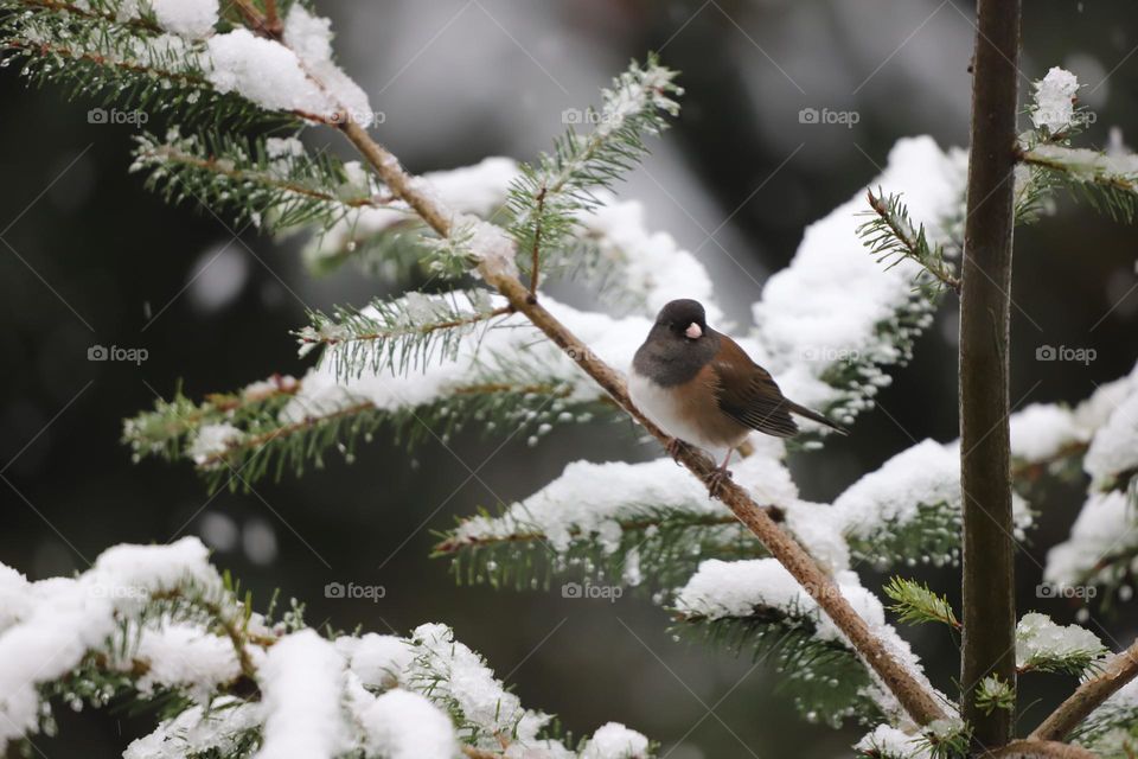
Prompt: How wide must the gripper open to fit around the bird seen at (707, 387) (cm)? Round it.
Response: 7

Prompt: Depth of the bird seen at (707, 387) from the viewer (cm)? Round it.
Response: 73

